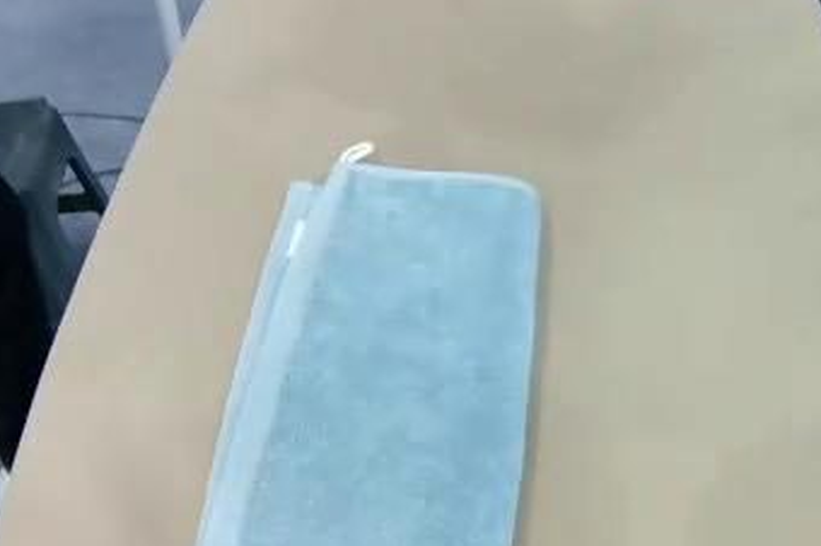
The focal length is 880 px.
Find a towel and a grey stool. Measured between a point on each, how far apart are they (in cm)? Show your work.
Towel: pixel (363, 496), depth ~ 48.7 cm
Grey stool: pixel (25, 136), depth ~ 126.2 cm
Offset across the image ~ 87.3 cm
Depth offset = 126.2 - 48.7 = 77.5 cm
Straight-line distance = sqrt(offset across the image**2 + depth offset**2) = sqrt(87.3**2 + 77.5**2) = 116.7 cm
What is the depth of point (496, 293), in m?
0.57
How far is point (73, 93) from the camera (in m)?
1.92
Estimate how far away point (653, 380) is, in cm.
54.9
